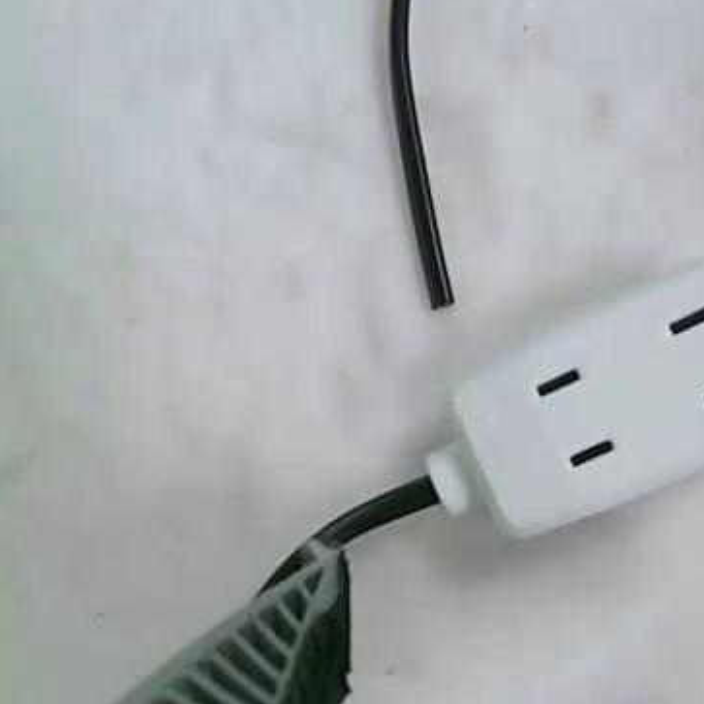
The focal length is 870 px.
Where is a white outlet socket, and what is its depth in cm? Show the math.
Pixel: (625, 400)
Endpoints: (562, 318), (640, 497)
Apparent size = √((640 - 562)² + (497 - 318)²) = 195 px
Actual size ≈ 2.9 cm
Distance = focal length · actual size / apparent size = 870 · 2.9 / 195 = 12.9 cm
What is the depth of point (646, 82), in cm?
14.9
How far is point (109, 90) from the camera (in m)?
0.168
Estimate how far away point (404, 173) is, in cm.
15.5
